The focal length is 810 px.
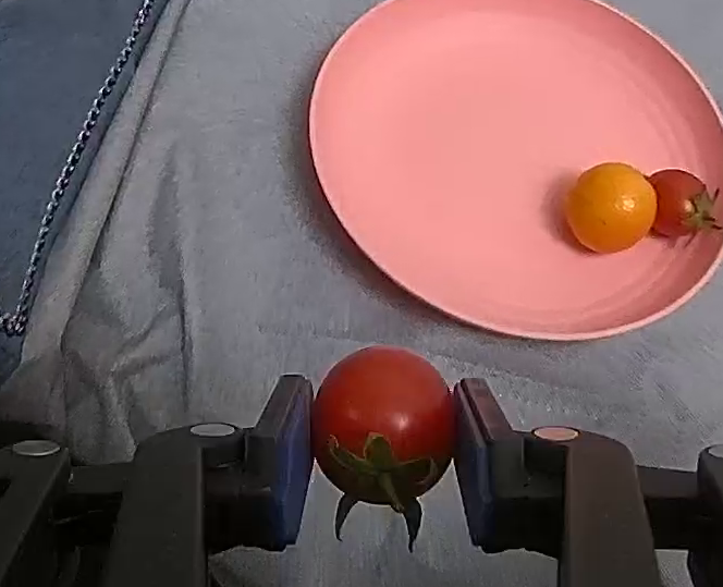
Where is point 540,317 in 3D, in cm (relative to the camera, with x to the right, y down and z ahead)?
(7.3, 1.0, 32.7)

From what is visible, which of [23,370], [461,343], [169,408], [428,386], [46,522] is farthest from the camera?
[461,343]

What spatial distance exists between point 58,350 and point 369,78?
186 mm

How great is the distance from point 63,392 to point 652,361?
238mm

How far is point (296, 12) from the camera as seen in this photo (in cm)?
38.5

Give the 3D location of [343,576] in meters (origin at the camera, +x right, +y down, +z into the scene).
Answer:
(-0.007, 0.107, 0.293)

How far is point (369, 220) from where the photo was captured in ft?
1.11

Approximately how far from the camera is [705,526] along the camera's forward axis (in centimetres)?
9.1

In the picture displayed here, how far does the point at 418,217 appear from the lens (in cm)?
34.5

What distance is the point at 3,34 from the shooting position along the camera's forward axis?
0.24 m

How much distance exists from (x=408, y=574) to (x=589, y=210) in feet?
0.53

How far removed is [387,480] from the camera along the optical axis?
0.431 ft

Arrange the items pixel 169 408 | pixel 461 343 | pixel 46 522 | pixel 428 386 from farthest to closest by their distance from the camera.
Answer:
1. pixel 461 343
2. pixel 169 408
3. pixel 428 386
4. pixel 46 522

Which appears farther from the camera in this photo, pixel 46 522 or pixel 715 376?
pixel 715 376

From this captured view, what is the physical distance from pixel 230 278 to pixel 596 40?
0.22 meters

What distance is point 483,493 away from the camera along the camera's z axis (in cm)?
10.5

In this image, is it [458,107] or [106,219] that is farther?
[458,107]

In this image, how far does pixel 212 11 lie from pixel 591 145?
0.20 meters

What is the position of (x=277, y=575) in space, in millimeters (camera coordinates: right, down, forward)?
(-32, 107, 293)

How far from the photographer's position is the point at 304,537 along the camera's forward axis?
29.5cm

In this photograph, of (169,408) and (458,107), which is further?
(458,107)

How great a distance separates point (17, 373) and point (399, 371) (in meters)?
0.18

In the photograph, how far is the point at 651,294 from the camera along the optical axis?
331 millimetres
